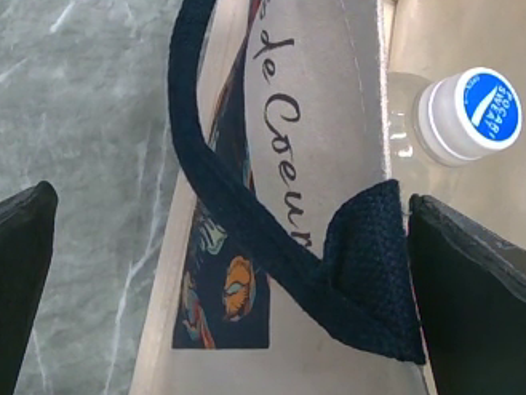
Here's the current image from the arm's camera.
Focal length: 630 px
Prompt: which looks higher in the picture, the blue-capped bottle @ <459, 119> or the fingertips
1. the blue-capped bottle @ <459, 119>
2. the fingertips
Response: 1. the blue-capped bottle @ <459, 119>

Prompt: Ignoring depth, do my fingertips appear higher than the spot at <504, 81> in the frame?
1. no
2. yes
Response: 1. no

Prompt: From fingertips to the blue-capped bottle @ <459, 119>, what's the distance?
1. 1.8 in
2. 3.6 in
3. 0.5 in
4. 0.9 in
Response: 2. 3.6 in

